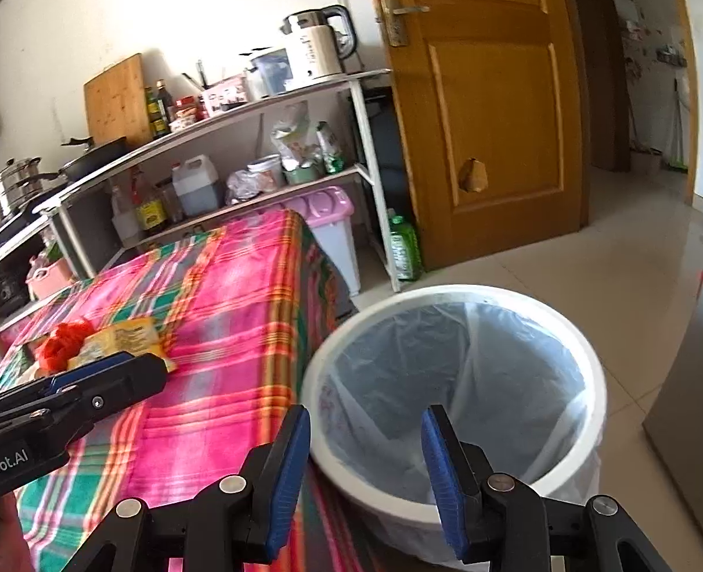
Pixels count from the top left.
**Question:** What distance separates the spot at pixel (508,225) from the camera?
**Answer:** 125.7 cm

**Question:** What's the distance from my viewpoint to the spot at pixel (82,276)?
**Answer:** 96.3 cm

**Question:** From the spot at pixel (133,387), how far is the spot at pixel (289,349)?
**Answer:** 15.3 cm

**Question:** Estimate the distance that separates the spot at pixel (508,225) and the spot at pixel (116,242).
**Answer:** 152.2 cm

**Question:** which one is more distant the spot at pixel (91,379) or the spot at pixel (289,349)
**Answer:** The spot at pixel (289,349)

